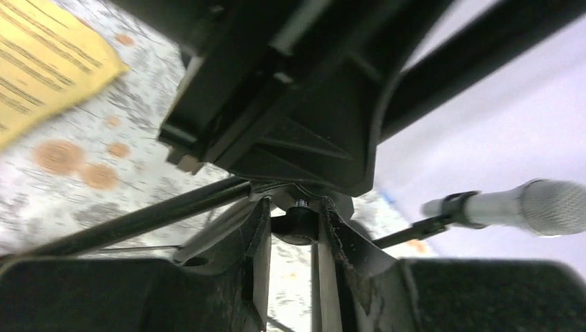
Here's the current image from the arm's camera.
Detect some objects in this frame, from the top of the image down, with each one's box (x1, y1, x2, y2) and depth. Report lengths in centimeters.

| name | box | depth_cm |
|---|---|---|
| yellow paper | [0, 0, 127, 149] | 33.5 |
| silver microphone | [422, 179, 586, 237] | 23.7 |

